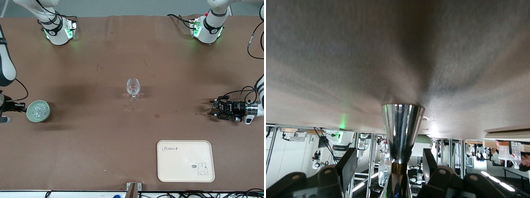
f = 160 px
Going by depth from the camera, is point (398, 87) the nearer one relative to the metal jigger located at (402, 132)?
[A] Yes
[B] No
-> [A]
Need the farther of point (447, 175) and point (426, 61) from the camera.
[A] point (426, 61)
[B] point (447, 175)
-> [B]
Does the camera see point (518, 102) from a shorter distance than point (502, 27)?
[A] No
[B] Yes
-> [A]
